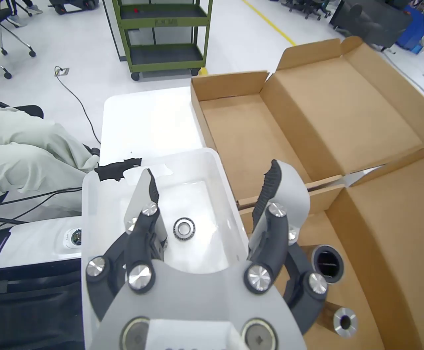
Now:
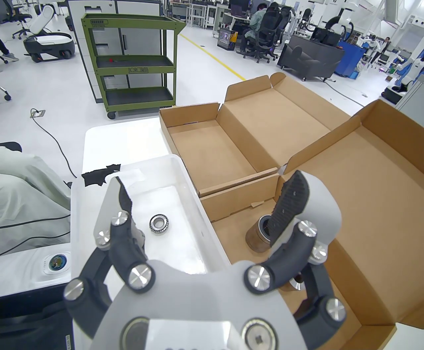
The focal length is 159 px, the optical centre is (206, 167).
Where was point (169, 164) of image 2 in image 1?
[202, 158]
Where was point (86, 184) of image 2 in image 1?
[101, 179]
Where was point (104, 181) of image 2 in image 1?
[122, 176]
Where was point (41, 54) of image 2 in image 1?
[65, 5]
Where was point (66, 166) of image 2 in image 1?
[90, 130]
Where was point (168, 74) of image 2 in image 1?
[199, 28]
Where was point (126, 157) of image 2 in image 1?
[149, 134]
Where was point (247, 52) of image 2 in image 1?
[294, 5]
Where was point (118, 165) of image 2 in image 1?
[139, 160]
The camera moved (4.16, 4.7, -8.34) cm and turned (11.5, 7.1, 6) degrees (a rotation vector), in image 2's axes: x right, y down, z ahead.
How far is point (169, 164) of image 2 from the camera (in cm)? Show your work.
Match in image 1: (202, 158)
Lens distortion: small
Without the rotation = (202, 158) rotated by (-11.5, -7.1, -6) degrees = (183, 192)
Parallax in y = 192 - 164 = 28 px
Pixels from centre = 192 - 167 = 25 px
Depth = (focal length × move down - pixels from centre × move ahead) / parallax = (159 × 4.7 - 25 × (-8.34)) / 28 = (747.3 - (-208.5)) / 28 = 955.8 / 28 = 34.1 cm
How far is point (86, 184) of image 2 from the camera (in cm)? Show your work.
Match in image 1: (101, 179)
Lens distortion: small
Without the rotation = (101, 179) rotated by (-11.5, -7.1, -6) degrees = (68, 229)
Parallax in y = 229 - 184 = 45 px
Pixels from centre = 229 - 167 = 62 px
Depth = (focal length × move down - pixels from centre × move ahead) / parallax = (159 × 4.7 - 62 × (-8.34)) / 45 = (747.3 - (-517.08)) / 45 = 1264.38 / 45 = 28.1 cm
